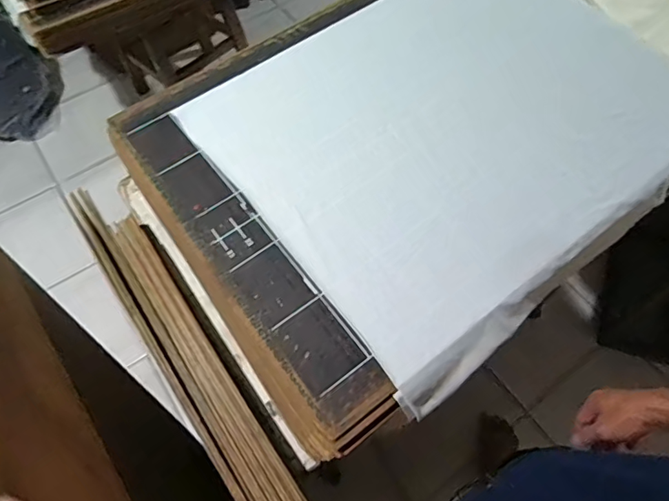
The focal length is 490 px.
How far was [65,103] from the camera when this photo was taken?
81.54 inches

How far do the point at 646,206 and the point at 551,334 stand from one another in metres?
1.069

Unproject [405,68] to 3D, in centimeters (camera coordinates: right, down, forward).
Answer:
(11.6, -29.8, 80.0)

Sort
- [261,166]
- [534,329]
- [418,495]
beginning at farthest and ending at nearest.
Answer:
[534,329] > [418,495] > [261,166]

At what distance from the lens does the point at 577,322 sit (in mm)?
1588

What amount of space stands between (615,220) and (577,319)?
104.7 cm

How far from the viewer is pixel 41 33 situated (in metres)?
1.359

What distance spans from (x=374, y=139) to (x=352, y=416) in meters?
0.394

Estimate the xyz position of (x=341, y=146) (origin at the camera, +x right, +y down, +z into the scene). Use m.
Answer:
(0.012, -0.154, 0.729)

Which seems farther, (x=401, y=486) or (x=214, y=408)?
(x=401, y=486)

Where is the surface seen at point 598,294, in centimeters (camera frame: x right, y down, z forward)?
(83.7, 13.8, 152.2)

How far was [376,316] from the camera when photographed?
608 millimetres

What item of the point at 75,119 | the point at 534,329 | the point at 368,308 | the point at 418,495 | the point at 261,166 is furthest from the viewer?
the point at 75,119

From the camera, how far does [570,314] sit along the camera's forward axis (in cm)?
159.3

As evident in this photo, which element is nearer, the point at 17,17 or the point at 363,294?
the point at 363,294

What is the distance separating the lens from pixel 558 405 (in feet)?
5.397

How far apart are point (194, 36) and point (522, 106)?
1.607 meters

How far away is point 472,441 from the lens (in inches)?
51.88

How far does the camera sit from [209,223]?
26.86 inches

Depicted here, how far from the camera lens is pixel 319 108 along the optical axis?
78.4 centimetres

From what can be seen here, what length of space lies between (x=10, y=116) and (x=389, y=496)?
184.7 cm

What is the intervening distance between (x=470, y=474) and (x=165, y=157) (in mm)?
1103

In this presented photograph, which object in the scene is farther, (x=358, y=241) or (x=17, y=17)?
(x=17, y=17)
